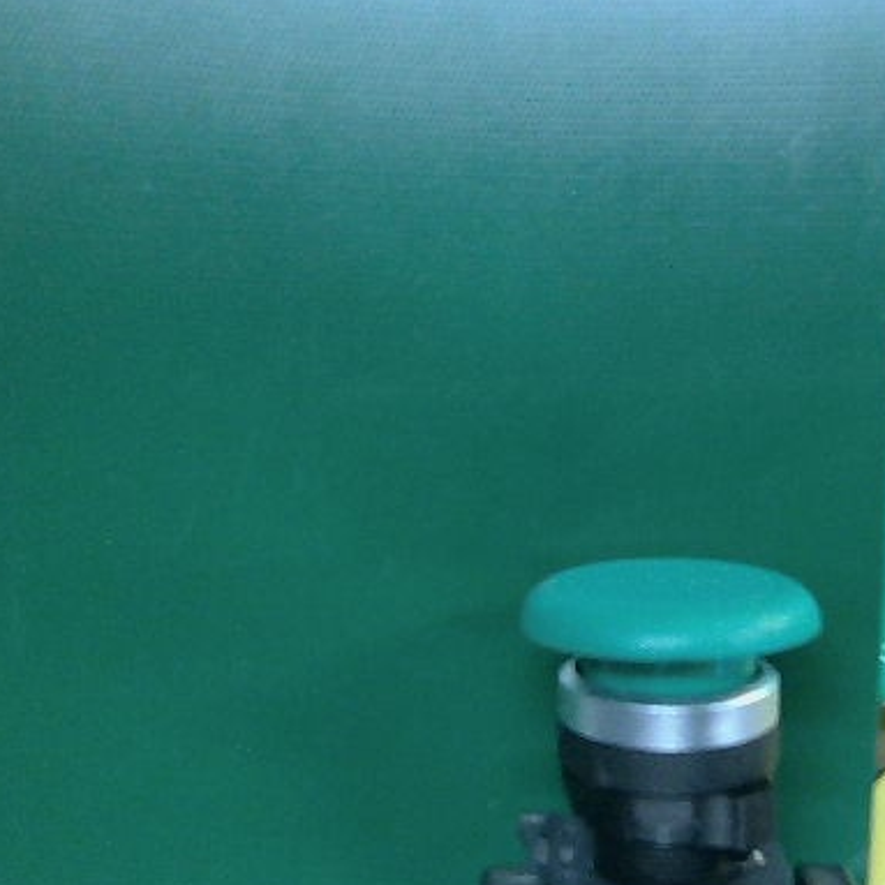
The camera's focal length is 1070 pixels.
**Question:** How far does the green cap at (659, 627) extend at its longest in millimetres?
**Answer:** approximately 42 millimetres

